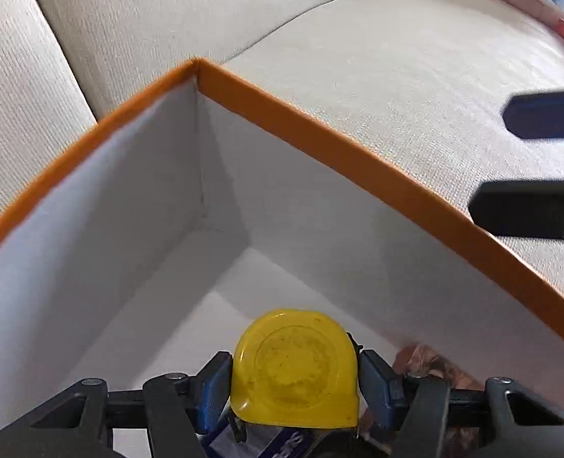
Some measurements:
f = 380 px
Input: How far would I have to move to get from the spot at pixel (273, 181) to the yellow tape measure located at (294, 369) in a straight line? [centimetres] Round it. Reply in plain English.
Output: The distance is about 11 centimetres.
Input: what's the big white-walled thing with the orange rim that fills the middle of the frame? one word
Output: Box
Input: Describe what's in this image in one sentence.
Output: A black gripper holds a rounded yellow object over a white box with an orange rim, with a few items inside it and beige fabric behind.
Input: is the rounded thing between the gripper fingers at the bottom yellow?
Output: Yes, it's yellow.
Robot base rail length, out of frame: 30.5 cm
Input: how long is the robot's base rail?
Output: The base rail is 30.5 cm long.
